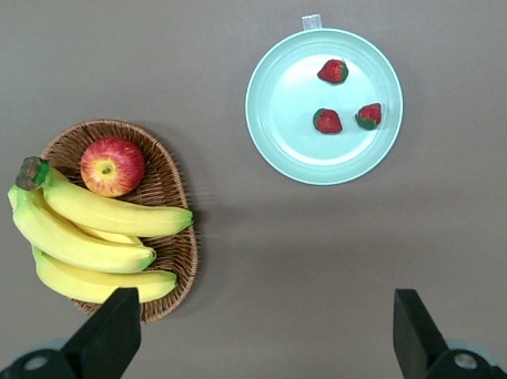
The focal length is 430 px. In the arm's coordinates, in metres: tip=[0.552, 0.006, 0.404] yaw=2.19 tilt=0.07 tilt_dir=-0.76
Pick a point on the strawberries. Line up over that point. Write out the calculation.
Strawberries: pixel (325, 120)
Where the gripper would land: (310, 151)
Gap right in the image ~ 0.020 m
Gap up in the image ~ 0.042 m
Image right, in the arm's axes = (cos(yaw), sin(yaw)) = (cos(2.19), sin(2.19)) = (-0.580, 0.814)
Image up, in the arm's axes = (-sin(yaw), cos(yaw)) = (-0.814, -0.580)
Move = gap right * image right + gap up * image up = 0.020 * (-0.580, 0.814) + 0.042 * (-0.814, -0.580) = (-0.046, -0.008) m
Goal = tip + move = (0.552, 0.006) + (-0.046, -0.008) = (0.506, -0.002) m
Length of the move = sqrt((-0.046)**2 + (-0.008)**2) = 0.047 m
Lined up to begin with (within 0.02 m)? 0.047 >= 0.02, so no
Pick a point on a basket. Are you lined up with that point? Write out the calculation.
Basket: pixel (172, 181)
Where the gripper would land: (310, 151)
Gap right in the image ~ -0.179 m
Gap up in the image ~ -0.034 m
Image right, in the arm's axes = (cos(yaw), sin(yaw)) = (cos(2.19), sin(2.19)) = (-0.580, 0.814)
Image up, in the arm's axes = (-sin(yaw), cos(yaw)) = (-0.814, -0.580)
Move = gap right * image right + gap up * image up = -0.179 * (-0.580, 0.814) + (-0.034) * (-0.814, -0.580) = (0.131, -0.126) m
Goal = tip + move = (0.552, 0.006) + (0.131, -0.126) = (0.683, -0.120) m
Length of the move = sqrt(0.131**2 + (-0.126)**2) = 0.182 m
Lined up (within 0.02 m)? 0.182 >= 0.02, so no
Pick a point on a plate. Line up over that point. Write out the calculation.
Plate: pixel (286, 102)
Where the gripper would land: (310, 151)
Gap right in the image ~ -0.030 m
Gap up in the image ~ 0.064 m
Image right, in the arm's axes = (cos(yaw), sin(yaw)) = (cos(2.19), sin(2.19)) = (-0.580, 0.814)
Image up, in the arm's axes = (-sin(yaw), cos(yaw)) = (-0.814, -0.580)
Move = gap right * image right + gap up * image up = -0.030 * (-0.580, 0.814) + 0.064 * (-0.814, -0.580) = (-0.035, -0.062) m
Goal = tip + move = (0.552, 0.006) + (-0.035, -0.062) = (0.517, -0.056) m
Length of the move = sqrt((-0.035)**2 + (-0.062)**2) = 0.071 m
Lined up to begin with (within 0.02 m)? 0.071 >= 0.02, so no
